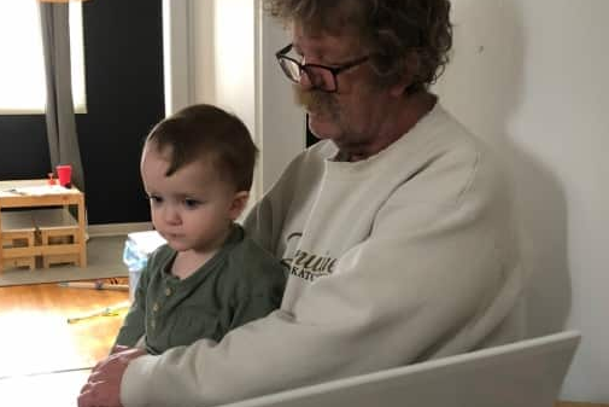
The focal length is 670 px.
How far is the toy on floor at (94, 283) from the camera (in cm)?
374.0
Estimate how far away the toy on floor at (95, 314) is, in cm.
329.5
